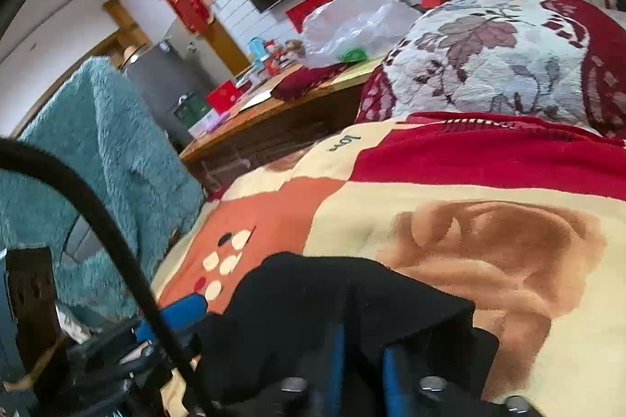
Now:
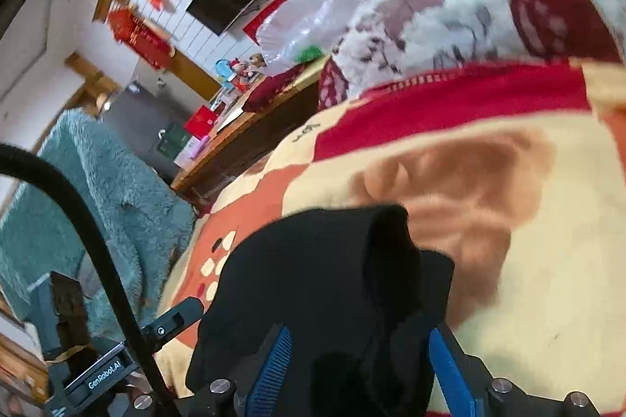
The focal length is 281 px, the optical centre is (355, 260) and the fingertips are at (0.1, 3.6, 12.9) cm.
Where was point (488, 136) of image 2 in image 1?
[547, 213]
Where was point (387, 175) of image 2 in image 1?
[436, 225]
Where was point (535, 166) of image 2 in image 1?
[584, 256]
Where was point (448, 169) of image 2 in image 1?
[503, 237]
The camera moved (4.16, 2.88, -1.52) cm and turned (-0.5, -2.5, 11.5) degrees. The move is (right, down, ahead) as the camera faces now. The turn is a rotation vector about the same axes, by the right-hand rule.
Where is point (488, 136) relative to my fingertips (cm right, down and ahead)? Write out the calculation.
In image 1: (547, 213)
Lens distortion: too large to triangulate
Depth by eye: about 18.6 cm
Right of the camera: about 10.4 cm
Down from the camera: about -9.6 cm
From the fingertips = (right, down, depth) - fingertips = (10.4, -9.6, 18.6) - (0.1, 3.6, 12.9) = (10.3, -13.2, 5.7) cm
Would the fingertips close on that exact spot? no
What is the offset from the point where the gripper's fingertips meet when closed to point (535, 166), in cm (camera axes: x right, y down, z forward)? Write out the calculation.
In image 1: (584, 256)
Lens distortion: too large to triangulate
Depth by eye: about 16.1 cm
Right of the camera: about 12.7 cm
Down from the camera: about -6.7 cm
From the fingertips = (right, down, depth) - fingertips = (12.7, -6.7, 16.1) - (0.1, 3.6, 12.9) = (12.6, -10.3, 3.2) cm
Would the fingertips close on that exact spot? no
